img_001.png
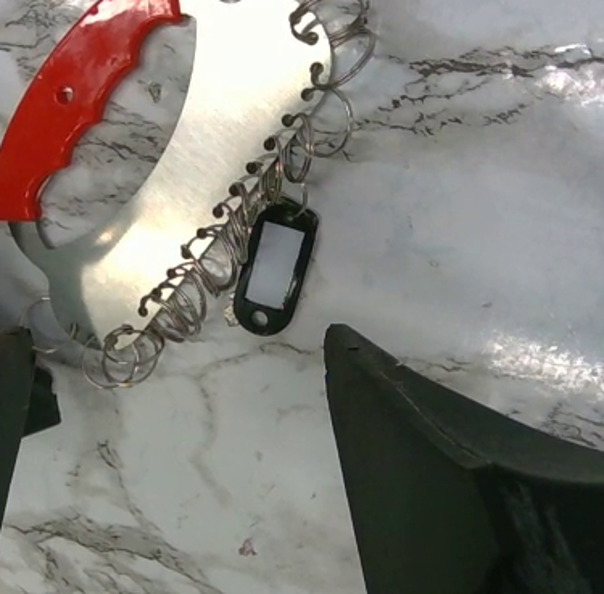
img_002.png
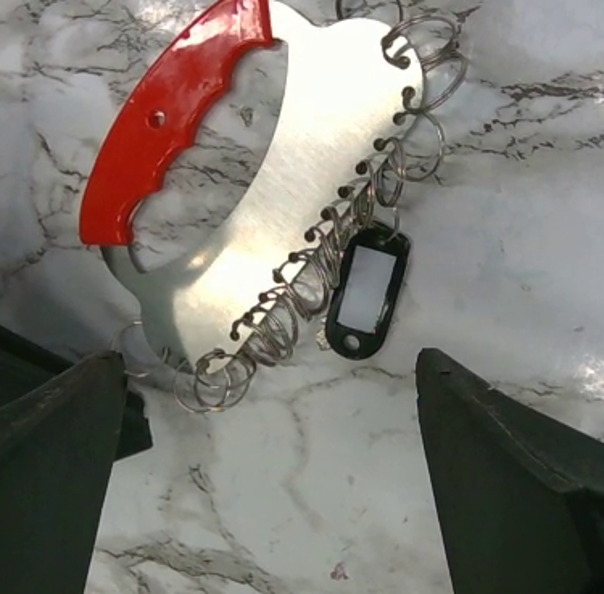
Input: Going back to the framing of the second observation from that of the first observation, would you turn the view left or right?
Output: left
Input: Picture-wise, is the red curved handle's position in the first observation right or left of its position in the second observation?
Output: left
